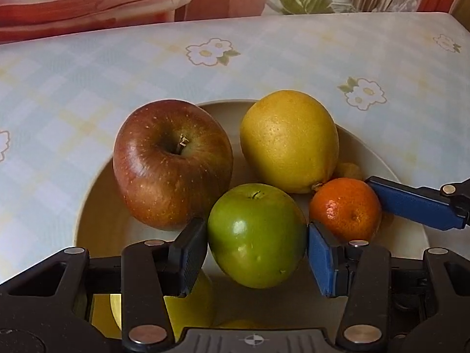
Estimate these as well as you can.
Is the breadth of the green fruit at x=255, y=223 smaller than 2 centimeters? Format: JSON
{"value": false}

